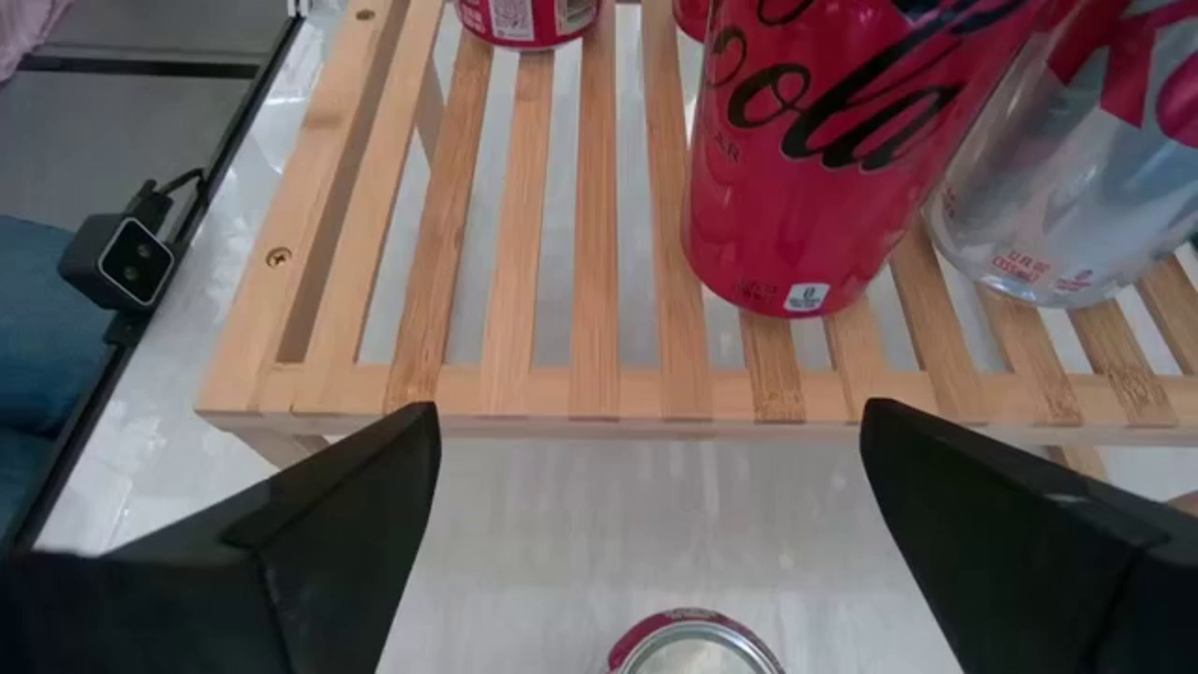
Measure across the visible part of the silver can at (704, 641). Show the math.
Physical size: about 4.5 cm
Opposite edges: (618, 641), (760, 641)
Size in the image = 760 - 618 = 142 px
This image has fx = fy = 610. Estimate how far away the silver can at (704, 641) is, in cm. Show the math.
Depth = focal length * physical size / size in the image = 610 * 4.5 / 142 = 19.3 cm
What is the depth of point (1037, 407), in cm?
17.8
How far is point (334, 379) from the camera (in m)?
0.180
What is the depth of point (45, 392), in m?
0.476
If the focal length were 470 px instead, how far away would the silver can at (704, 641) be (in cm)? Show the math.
Depth = focal length * physical size / size in the image = 470 * 4.5 / 142 = 14.9 cm
